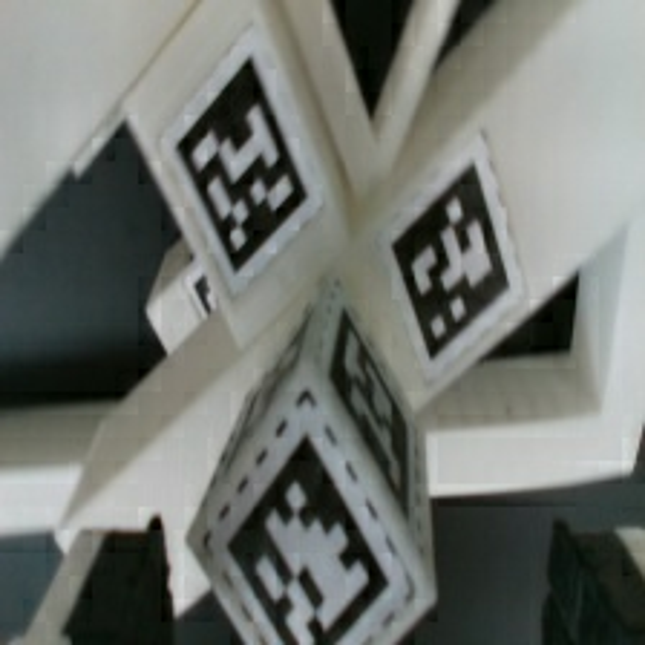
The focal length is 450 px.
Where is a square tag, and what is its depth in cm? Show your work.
Pixel: (450, 257)
Endpoints: (392, 276), (512, 242)
Size in the image = √((512 − 392)² + (276 − 242)²) = 125 px
Actual size ≈ 2.6 cm
Distance = focal length × actual size / size in the image = 450 × 2.6 / 125 = 9.4 cm
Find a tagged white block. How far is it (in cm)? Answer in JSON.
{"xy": [312, 525], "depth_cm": 7.4}
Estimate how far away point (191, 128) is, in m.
0.09
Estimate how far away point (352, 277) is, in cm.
10.2
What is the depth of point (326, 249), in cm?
10.0
